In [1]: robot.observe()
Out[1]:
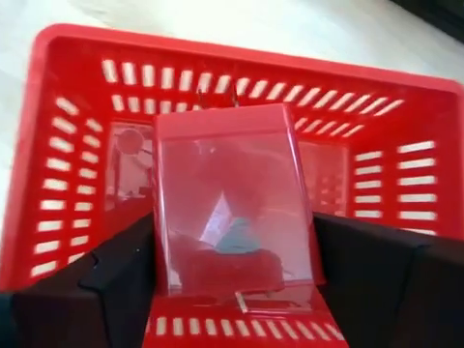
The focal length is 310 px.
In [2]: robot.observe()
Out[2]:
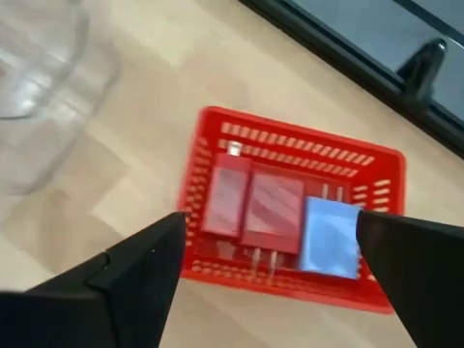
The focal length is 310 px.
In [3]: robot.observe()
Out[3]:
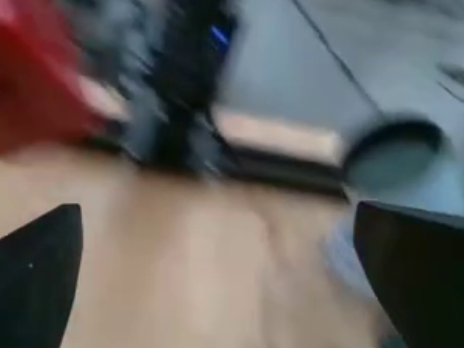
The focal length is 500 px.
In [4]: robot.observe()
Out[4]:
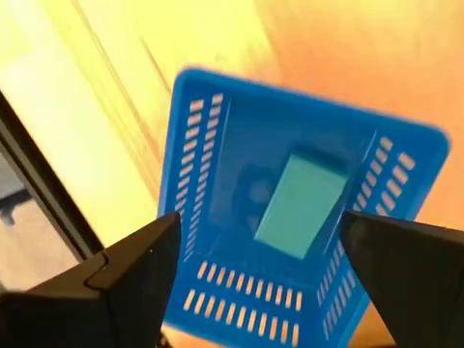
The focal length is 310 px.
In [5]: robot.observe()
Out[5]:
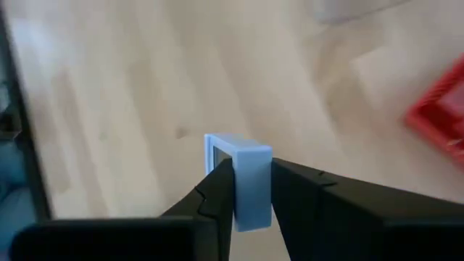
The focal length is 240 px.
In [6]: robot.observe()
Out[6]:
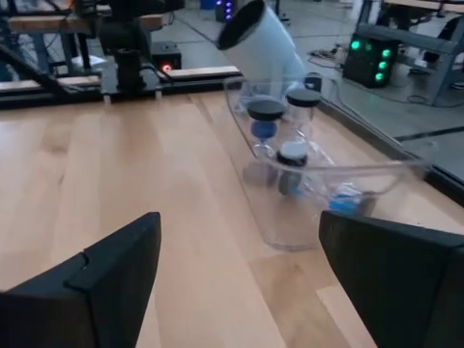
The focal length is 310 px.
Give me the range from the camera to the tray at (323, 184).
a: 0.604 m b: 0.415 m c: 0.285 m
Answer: c
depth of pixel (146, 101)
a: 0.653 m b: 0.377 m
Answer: a
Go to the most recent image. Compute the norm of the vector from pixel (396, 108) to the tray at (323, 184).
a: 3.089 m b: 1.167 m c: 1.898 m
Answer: a
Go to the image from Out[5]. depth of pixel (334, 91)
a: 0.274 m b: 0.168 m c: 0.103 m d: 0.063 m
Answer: a
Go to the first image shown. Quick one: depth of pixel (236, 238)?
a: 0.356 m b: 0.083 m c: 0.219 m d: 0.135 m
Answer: b
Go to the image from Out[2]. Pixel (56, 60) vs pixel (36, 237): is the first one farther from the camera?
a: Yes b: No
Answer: a
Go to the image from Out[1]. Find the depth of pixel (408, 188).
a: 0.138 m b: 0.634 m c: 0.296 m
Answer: a
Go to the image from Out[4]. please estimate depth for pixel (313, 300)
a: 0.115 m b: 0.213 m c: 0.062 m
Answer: b
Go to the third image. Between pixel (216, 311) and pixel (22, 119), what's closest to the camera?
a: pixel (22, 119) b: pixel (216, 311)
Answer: a
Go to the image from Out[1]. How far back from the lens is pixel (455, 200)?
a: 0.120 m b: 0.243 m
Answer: a
